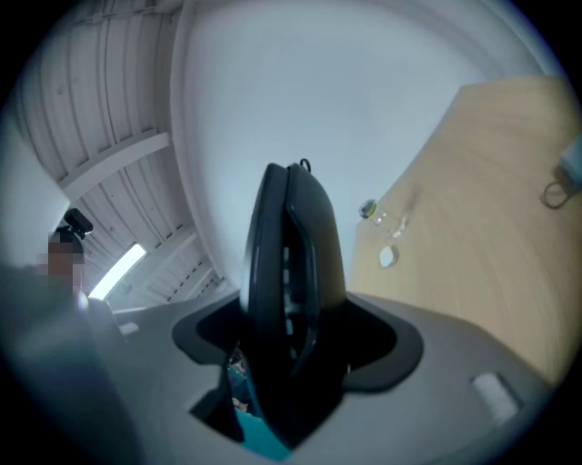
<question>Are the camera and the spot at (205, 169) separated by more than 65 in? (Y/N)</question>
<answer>N.</answer>
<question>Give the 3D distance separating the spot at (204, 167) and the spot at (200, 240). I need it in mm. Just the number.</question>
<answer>1725</answer>
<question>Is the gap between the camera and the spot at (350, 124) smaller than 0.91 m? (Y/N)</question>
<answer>Y.</answer>
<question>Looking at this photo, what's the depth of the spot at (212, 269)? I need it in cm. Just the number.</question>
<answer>318.4</answer>
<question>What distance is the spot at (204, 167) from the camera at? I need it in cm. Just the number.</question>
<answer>109.0</answer>
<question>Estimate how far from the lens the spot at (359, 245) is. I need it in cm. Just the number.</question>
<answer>64.4</answer>
